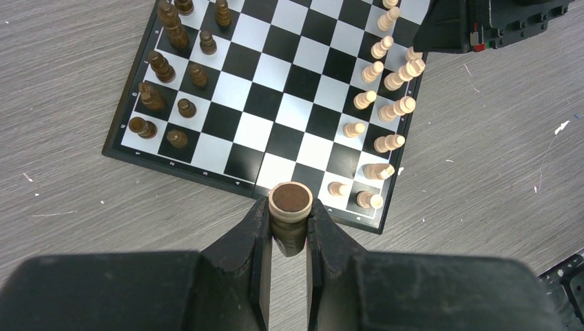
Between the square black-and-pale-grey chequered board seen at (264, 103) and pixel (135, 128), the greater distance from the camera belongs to the square black-and-pale-grey chequered board seen at (264, 103).
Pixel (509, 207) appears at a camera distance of 36 cm.
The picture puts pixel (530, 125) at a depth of 37 cm.
